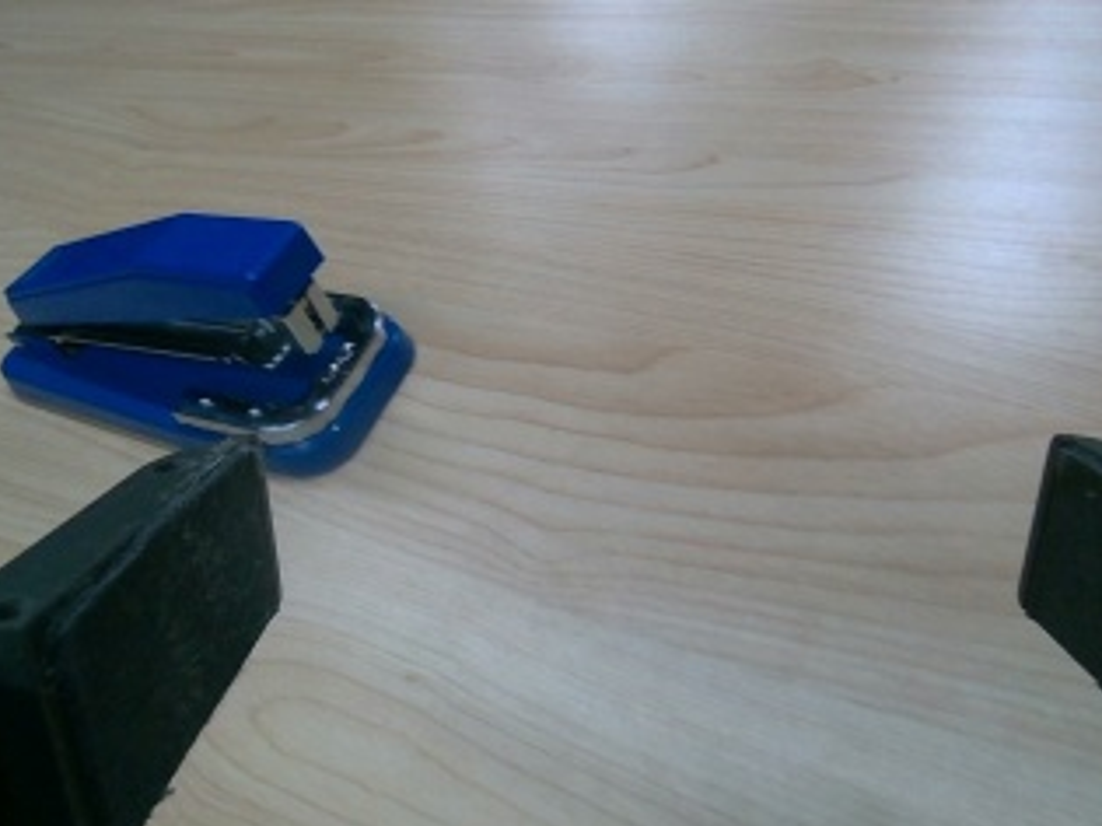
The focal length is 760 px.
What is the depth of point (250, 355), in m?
0.204
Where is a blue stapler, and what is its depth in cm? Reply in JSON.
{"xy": [183, 337], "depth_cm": 21.1}
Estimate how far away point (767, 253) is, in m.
0.240
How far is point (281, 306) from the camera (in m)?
0.186
